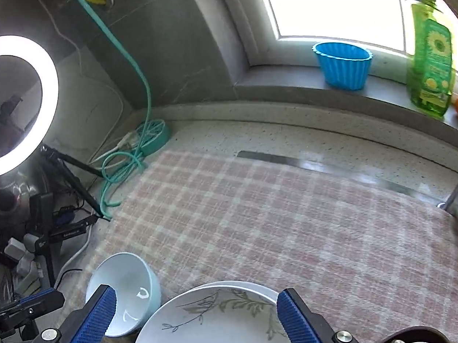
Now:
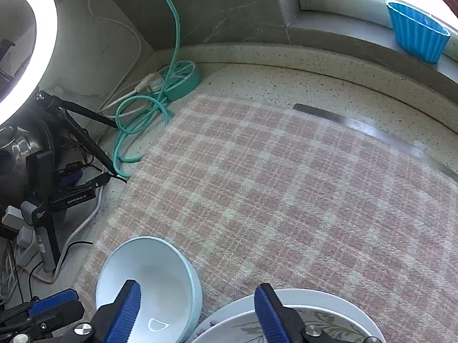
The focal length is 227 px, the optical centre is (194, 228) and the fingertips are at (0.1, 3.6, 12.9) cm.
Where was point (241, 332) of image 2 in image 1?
[184, 312]
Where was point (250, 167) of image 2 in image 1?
[198, 204]
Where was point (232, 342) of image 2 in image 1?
[180, 321]
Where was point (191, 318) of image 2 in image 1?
[149, 306]
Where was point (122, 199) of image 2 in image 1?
[107, 233]
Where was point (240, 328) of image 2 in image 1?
[182, 308]
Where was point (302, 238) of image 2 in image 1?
[233, 249]
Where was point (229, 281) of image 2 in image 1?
[182, 285]
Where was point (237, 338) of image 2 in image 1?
[183, 317]
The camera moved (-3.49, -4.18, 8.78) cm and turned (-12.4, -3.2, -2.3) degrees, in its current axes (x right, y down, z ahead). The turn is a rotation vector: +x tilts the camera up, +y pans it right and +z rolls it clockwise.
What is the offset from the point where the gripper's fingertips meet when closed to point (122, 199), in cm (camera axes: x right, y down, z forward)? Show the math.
In image 1: (107, 233)
Lens distortion: too large to triangulate
Estimated depth: about 31.2 cm
Right of the camera: about -10.3 cm
Down from the camera: about -4.2 cm
From the fingertips = (right, down, depth) - fingertips = (-10.3, -4.2, 31.2) - (0.1, 3.6, 12.9) = (-10.4, -7.8, 18.3) cm
Between the fingers? no
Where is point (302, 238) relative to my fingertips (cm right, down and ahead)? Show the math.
In image 1: (233, 249)
Lens distortion: too large to triangulate
Estimated depth: about 19.5 cm
Right of the camera: about 10.2 cm
Down from the camera: about 0.9 cm
From the fingertips = (right, down, depth) - fingertips = (10.2, 0.9, 19.5) - (0.1, 3.6, 12.9) = (10.1, -2.7, 6.6) cm
Between the fingers? no
